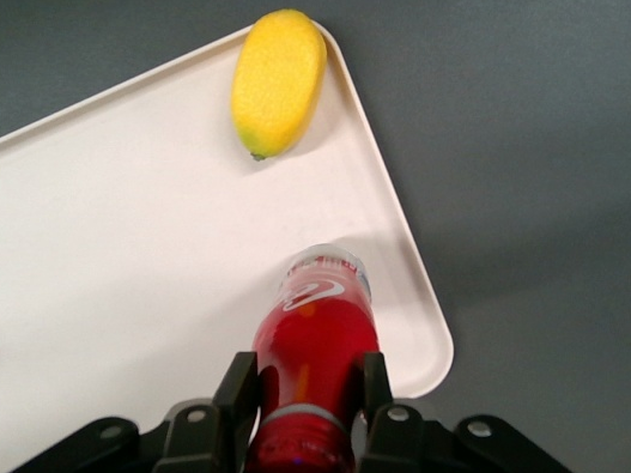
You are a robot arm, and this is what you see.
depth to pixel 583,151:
28.9 centimeters.
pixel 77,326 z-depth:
32.7 centimeters.
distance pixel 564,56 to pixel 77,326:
36.9 centimeters.
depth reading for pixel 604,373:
31.8 centimeters.
